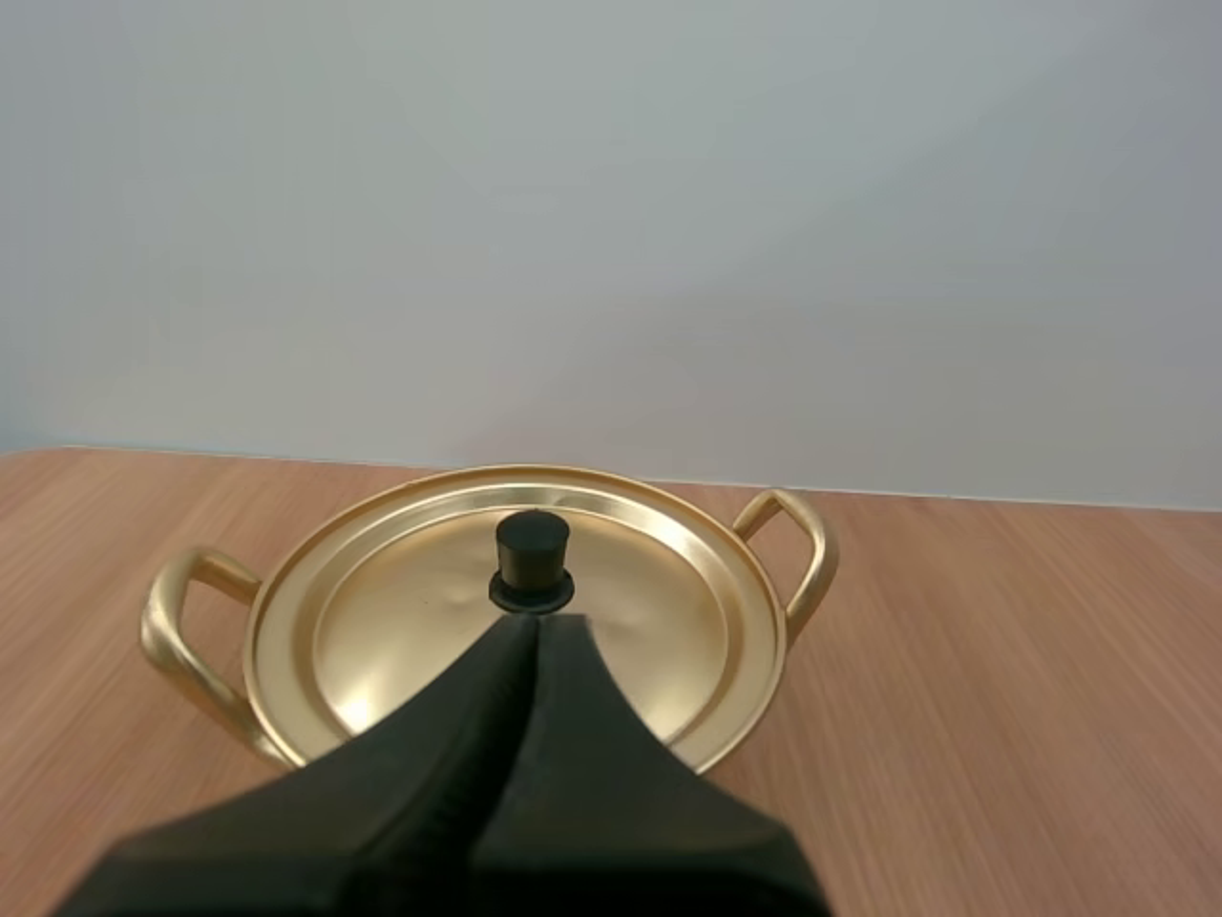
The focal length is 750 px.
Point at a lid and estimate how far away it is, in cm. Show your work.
Position in the image: (388, 593)
Edges: (255, 612), (784, 620)
Size in pixels = sqrt((784 - 255)^2 + (620 - 612)^2) = 529 px
True size ≈ 16.6 cm
Depth = focal length * true size / size in pixels = 750 * 16.6 / 529 = 23.5 cm
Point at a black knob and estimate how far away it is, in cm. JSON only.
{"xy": [531, 581], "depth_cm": 23.3}
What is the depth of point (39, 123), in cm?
35.5
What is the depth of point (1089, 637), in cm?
35.2
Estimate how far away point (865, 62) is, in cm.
34.0
